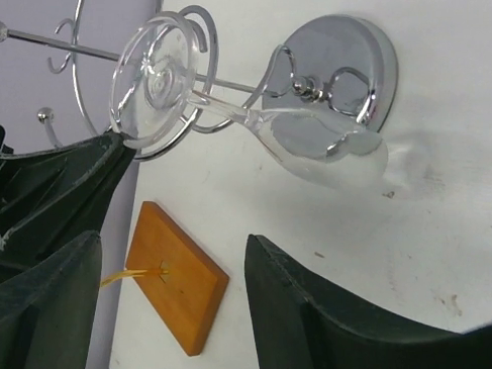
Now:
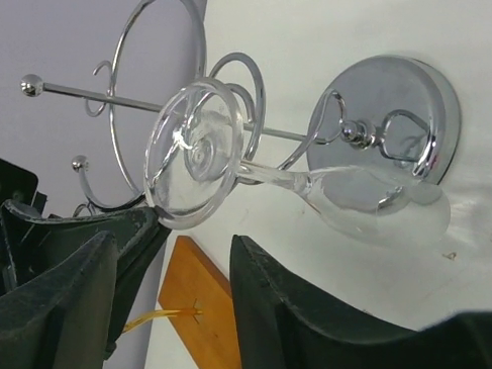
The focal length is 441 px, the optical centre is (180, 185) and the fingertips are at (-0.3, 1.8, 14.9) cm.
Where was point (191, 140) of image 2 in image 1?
[153, 68]
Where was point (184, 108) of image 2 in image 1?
[145, 42]
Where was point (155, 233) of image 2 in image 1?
[120, 153]
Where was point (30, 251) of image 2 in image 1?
[2, 187]
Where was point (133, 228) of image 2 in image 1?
[101, 151]
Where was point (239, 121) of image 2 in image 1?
[196, 49]
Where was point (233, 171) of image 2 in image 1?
[190, 95]
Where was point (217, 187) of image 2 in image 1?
[175, 110]
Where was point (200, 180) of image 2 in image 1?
[159, 107]
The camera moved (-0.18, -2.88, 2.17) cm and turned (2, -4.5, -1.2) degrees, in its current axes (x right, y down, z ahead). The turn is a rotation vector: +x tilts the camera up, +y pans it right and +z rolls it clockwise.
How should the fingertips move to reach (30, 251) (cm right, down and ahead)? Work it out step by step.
Match in image 1: (2, 187)
Lens distortion: small
Without the rotation = (2, 187) rotated by (-2, 4.5, 1.2) degrees = (41, 199)
Shift in y = 199 − 251 = -52 px
Pixels from centre = 199 − 185 = 14 px
Depth = (focal length × move down − pixels from centre × move ahead) ÷ shift = (441 × (-2.88) − 14 × 2.17) ÷ (-52) = (-1270.08 − 30.38) ÷ (-52) = -1300.46 ÷ (-52) = 25.0 cm
Right of the camera = (x − centre x) × depth ÷ focal length = (30 − 180) × 25.0 ÷ 441 = -8.5 cm
Down from the camera = (y − centre y) × depth ÷ focal length = (251 − 185) × 25.0 ÷ 441 = 3.7 cm
From the fingertips = (right, down, depth) − fingertips = (-8.5, 3.7, 25.0) − (-0.3, 1.8, 14.9) = (-8.2, 1.9, 10.1) cm
If I closed now, would that point be between the fingertips? no
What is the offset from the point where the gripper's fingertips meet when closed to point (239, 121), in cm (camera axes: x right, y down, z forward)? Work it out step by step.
Match in image 1: (196, 49)
Lens distortion: small
Without the rotation = (196, 49) rotated by (-2, 4.5, 1.2) degrees = (233, 66)
Shift in y = 66 − 121 = -55 px
Pixels from centre = 66 − 185 = -119 px
Depth = (focal length × move down − pixels from centre × move ahead) ÷ shift = (441 × (-2.88) − (-119) × 2.17) ÷ (-55) = (-1270.08 − (-258.23)) ÷ (-55) = -1011.85 ÷ (-55) = 18.4 cm
Right of the camera = (x − centre x) × depth ÷ focal length = (239 − 180) × 18.4 ÷ 441 = 2.5 cm
Down from the camera = (y − centre y) × depth ÷ focal length = (121 − 185) × 18.4 ÷ 441 = -2.7 cm
From the fingertips = (right, down, depth) − fingertips = (2.5, -2.7, 18.4) − (-0.3, 1.8, 14.9) = (2.8, -4.5, 3.5) cm
If I closed now, would that point be between the fingertips? no
